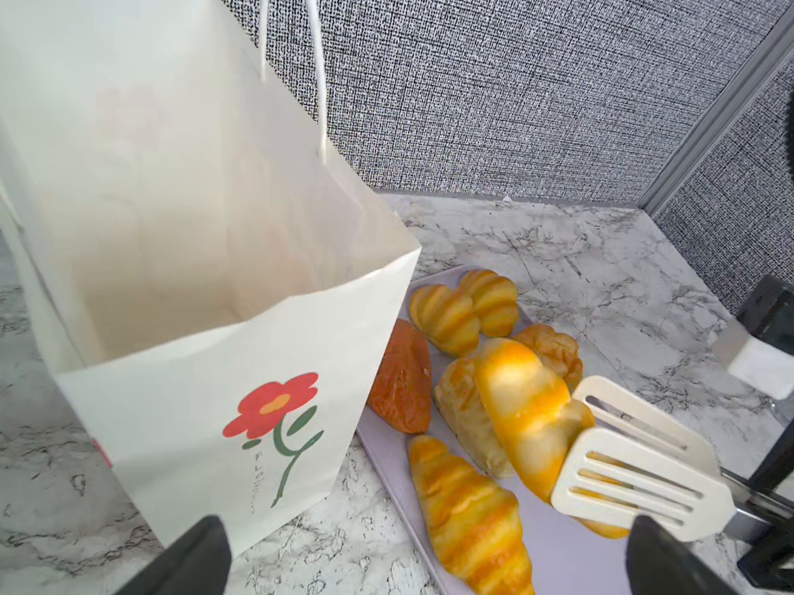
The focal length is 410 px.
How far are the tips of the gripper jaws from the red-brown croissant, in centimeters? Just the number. 28.8
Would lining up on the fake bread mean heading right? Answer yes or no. yes
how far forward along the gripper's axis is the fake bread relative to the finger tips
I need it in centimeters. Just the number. 15.0
